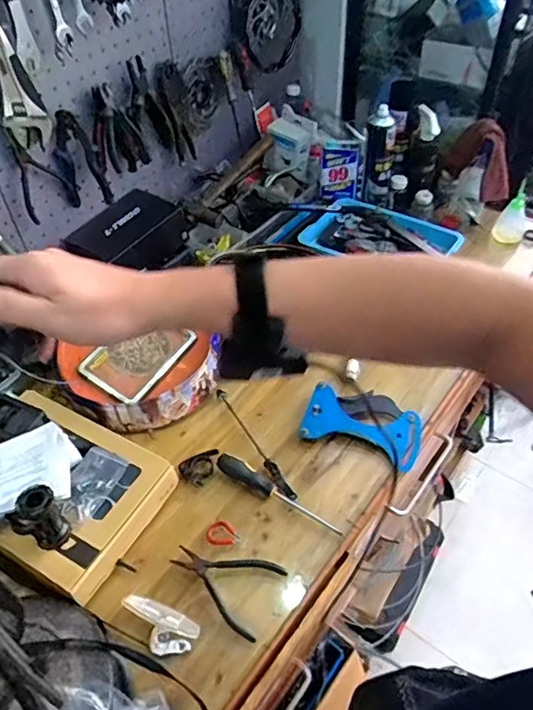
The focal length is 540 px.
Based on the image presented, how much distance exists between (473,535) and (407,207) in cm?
103.6

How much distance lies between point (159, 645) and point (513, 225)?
1199mm

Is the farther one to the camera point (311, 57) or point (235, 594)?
point (311, 57)

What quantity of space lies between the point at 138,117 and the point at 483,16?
0.724m

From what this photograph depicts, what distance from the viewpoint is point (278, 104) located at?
1.396 meters

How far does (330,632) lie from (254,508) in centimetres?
26.5

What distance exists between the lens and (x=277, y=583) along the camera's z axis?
29.90 inches

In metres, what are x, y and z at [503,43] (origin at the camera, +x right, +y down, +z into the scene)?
(0.544, -0.717, 1.248)

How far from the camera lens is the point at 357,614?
3.717 feet

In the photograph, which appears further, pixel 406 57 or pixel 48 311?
pixel 406 57

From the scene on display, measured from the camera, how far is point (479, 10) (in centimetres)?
107.6

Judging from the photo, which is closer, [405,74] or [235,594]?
[235,594]

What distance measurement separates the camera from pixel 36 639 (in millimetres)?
672

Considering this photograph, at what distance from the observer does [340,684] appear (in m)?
0.879

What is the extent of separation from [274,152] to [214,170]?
0.155 meters

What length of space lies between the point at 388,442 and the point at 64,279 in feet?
2.227

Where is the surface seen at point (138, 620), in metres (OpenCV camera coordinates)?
(-0.171, 0.356, 0.727)

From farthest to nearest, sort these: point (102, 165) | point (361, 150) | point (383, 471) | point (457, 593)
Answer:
point (457, 593) > point (361, 150) > point (102, 165) > point (383, 471)

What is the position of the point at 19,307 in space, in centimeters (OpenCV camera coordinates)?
(-15.9, -3.0, 35.0)

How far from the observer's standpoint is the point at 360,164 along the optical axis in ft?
4.294

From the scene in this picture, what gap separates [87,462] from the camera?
83.1cm

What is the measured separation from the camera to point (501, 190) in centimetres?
136.8

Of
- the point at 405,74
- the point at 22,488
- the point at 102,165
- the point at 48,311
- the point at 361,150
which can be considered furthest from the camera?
the point at 405,74
